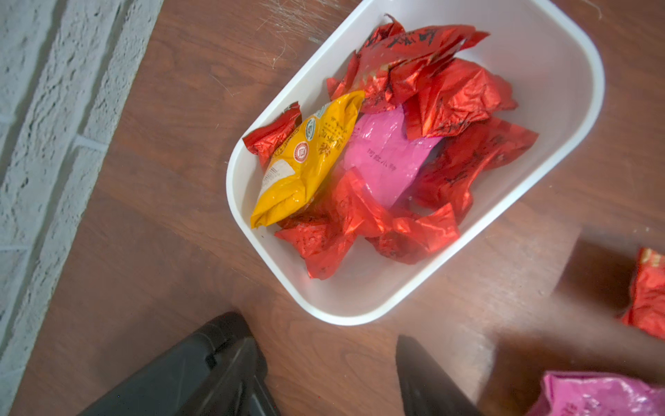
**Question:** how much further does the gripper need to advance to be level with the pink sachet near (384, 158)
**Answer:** 123 millimeters

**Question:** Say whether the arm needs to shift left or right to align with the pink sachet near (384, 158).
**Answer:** right

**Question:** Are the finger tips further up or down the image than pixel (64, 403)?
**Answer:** up

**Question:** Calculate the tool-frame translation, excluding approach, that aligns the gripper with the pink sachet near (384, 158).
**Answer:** 46 millimeters right, 41 millimeters up

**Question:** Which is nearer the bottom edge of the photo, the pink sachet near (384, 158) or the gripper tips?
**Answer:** the gripper tips

